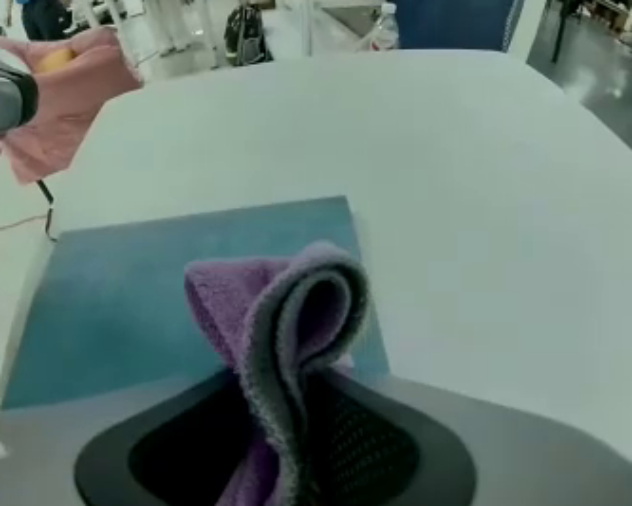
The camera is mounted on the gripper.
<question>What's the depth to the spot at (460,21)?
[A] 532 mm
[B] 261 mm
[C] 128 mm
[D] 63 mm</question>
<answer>[A] 532 mm</answer>
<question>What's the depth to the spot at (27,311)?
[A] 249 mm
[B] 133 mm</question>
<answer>[B] 133 mm</answer>
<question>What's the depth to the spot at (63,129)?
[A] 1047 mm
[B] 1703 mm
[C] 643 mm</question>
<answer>[C] 643 mm</answer>
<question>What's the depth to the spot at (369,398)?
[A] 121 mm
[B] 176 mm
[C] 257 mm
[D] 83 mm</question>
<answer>[D] 83 mm</answer>
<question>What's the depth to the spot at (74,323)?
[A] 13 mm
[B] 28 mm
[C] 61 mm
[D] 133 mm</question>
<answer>[D] 133 mm</answer>
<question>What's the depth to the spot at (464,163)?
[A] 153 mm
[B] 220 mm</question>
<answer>[B] 220 mm</answer>
